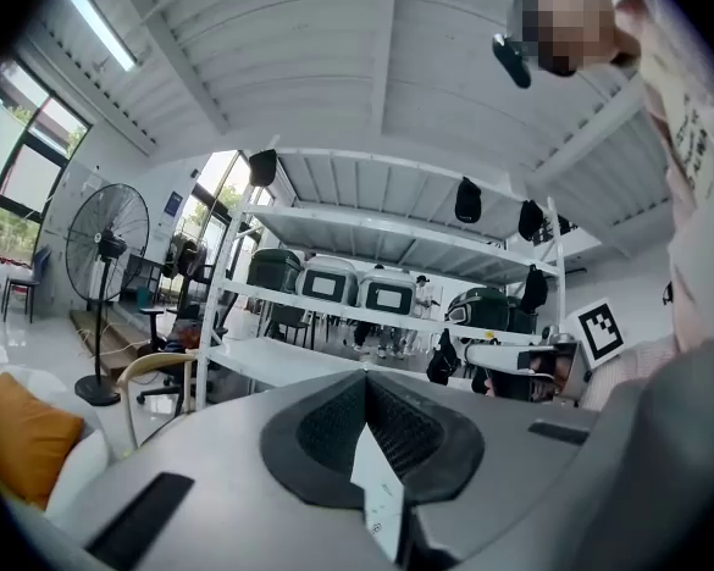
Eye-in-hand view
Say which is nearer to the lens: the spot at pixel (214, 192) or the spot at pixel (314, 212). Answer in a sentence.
Of the spot at pixel (214, 192) and the spot at pixel (314, 212), the shallower in depth is the spot at pixel (314, 212).
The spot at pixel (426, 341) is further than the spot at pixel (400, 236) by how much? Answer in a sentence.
Behind the spot at pixel (400, 236), at a greater camera distance, sits the spot at pixel (426, 341), by 334.4 cm.
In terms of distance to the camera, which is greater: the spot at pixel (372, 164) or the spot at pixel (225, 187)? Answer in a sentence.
Of the spot at pixel (372, 164) and the spot at pixel (225, 187), the one sitting further away is the spot at pixel (225, 187).
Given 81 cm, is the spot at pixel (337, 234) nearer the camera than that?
Nope.
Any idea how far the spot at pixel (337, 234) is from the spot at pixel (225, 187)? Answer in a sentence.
distance from the spot at pixel (337, 234) to the spot at pixel (225, 187) is roughly 509.9 cm
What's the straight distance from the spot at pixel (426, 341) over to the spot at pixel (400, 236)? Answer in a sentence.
The spot at pixel (426, 341) and the spot at pixel (400, 236) are 400.8 cm apart.
